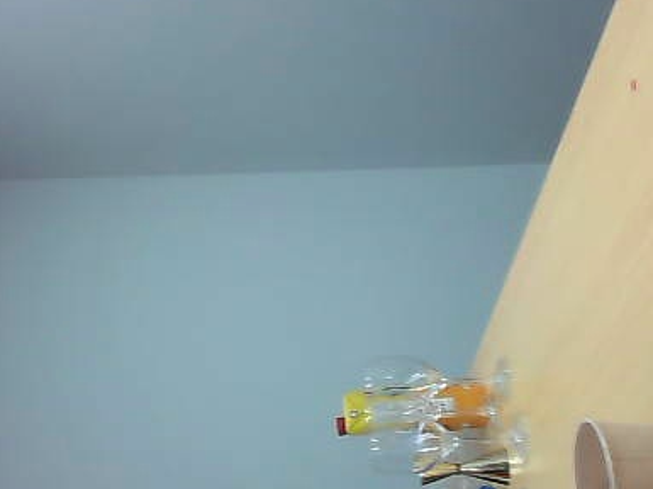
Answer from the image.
What is the Euclidean distance between the spot at (x=597, y=99) and the spot at (x=207, y=294), in m? Looks like 1.82 metres.
Tell me the distance from the viewpoint to the spot at (x=238, y=372). Answer in m. Maybe 2.26 metres.
the spot at (x=216, y=68) vs the spot at (x=597, y=99), which is further away The more distant is the spot at (x=216, y=68).
the depth at the spot at (x=207, y=294), in m? The camera is 2.39 metres from the spot at (x=207, y=294).
What's the distance to the spot at (x=212, y=437) from the camera position, in m? That's 2.16 metres.
